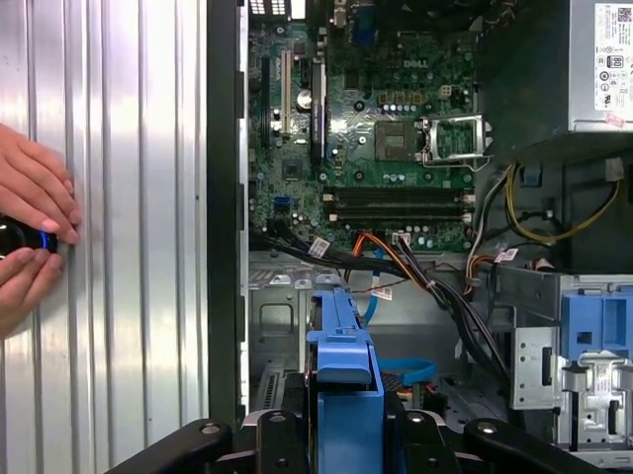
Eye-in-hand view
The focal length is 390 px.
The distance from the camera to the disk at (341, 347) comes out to 13.4 cm.
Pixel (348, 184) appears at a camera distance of 42.1 cm.
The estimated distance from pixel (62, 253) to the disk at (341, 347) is 40.9 cm.
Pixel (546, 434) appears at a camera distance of 30.0 cm.
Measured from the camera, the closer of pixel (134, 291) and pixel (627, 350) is pixel (627, 350).
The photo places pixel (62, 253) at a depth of 42.7 cm.
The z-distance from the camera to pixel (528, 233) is 39.1 cm.
